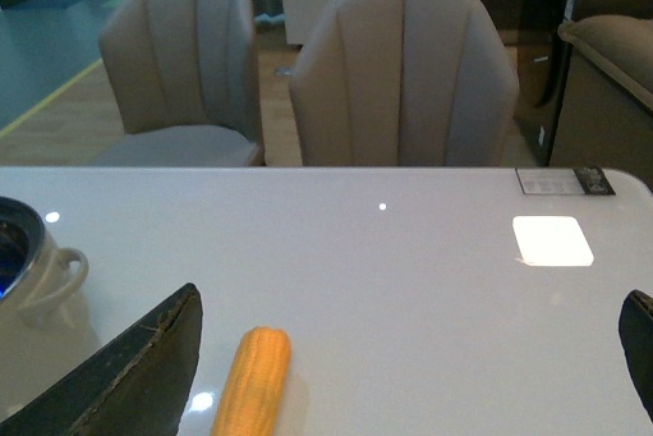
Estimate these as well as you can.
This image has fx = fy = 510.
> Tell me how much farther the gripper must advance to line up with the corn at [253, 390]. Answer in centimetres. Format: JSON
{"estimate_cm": 20.2}
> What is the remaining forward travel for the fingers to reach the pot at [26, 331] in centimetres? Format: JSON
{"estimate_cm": 21.6}
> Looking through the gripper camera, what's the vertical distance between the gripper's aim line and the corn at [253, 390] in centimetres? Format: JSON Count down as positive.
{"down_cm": 27.9}
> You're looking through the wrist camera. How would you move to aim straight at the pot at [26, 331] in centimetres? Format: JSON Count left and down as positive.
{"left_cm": 28.2, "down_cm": 22.9}
